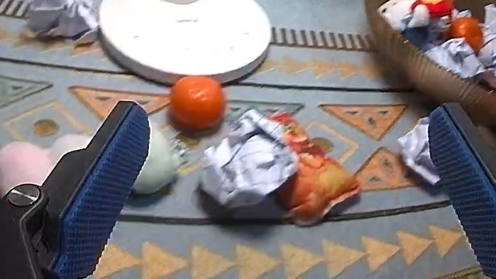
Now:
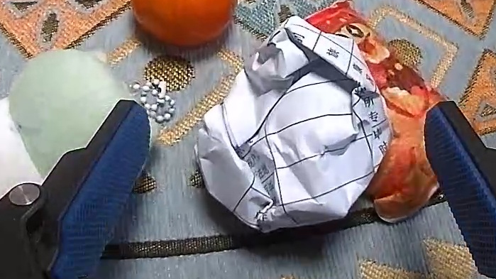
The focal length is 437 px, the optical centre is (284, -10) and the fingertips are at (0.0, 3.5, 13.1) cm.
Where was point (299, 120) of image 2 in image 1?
[248, 153]
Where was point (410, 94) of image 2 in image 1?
[314, 157]
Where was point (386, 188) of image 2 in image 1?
[296, 203]
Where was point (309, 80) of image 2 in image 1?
[255, 138]
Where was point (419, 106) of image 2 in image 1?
[317, 164]
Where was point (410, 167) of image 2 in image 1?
[309, 193]
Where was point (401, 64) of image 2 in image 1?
[313, 144]
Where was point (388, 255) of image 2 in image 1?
[298, 242]
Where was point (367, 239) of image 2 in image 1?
[286, 232]
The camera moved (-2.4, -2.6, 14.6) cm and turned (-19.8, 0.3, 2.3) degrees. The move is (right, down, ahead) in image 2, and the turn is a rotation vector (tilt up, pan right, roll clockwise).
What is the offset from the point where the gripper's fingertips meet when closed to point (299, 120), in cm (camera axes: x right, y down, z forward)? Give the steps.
Match in image 1: (248, 153)
Lens distortion: too large to triangulate
Depth by eye ≈ 11.0 cm
Right of the camera = (x - centre x) × depth / focal length = (299 - 284) × 11.0 / 437 = 0.4 cm
Down from the camera = (y - centre y) × depth / focal length = (120 - (-10)) × 11.0 / 437 = 3.3 cm
From the fingertips = (right, down, depth) - fingertips = (0.4, 3.3, 11.0) - (0.0, 3.5, 13.1) = (0.4, -0.2, -2.1) cm
If I closed now, would that point be between the fingertips? yes
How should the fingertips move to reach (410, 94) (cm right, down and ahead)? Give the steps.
Match in image 1: (314, 157)
Lens distortion: small
Without the rotation = (314, 157) rotated by (19.8, -0.3, -2.3) degrees = (313, -3)
Parallax in x = 313 - 410 = -97 px
Pixels from centre = 313 - 284 = 29 px
Depth = (focal length × move right - pixels from centre × move ahead) / parallax = (437 × (-2.4) - 29 × 14.6) / (-97) = (-1048.8 - 423.4) / (-97) = -1472.2 / (-97) = 15.2 cm
Right of the camera ≈ 4.6 cm
Down from the camera ≈ 3.8 cm
From the fingertips = (right, down, depth) - fingertips = (4.6, 3.8, 15.2) - (0.0, 3.5, 13.1) = (4.6, 0.3, 2.1) cm
If I closed now, would that point be between the fingertips? no
